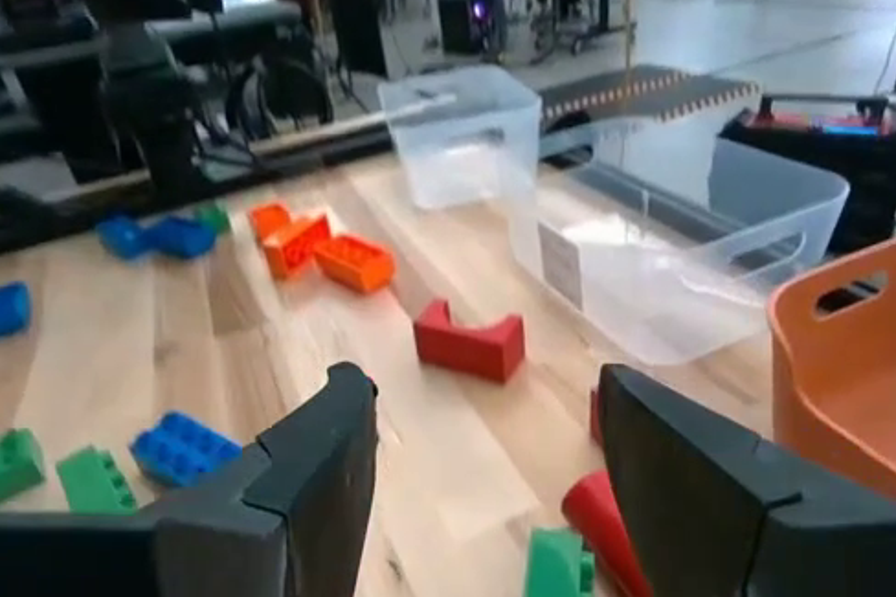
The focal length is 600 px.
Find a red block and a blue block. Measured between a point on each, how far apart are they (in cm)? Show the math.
Red block: at (481, 351), depth ~ 34.6 cm
Blue block: at (0, 316), depth ~ 46.4 cm
Difference in the image plane ~ 36.9 cm
Depth difference = 46.4 - 34.6 = 11.8 cm
Straight-line distance = sqrt(difference in the image plane**2 + depth difference**2) = sqrt(36.9**2 + 11.8**2) = 38.7 cm
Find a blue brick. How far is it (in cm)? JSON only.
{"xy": [180, 236], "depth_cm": 54.6}
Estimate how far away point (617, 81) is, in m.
3.969
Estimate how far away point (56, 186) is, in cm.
92.7
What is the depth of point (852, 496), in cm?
6.1
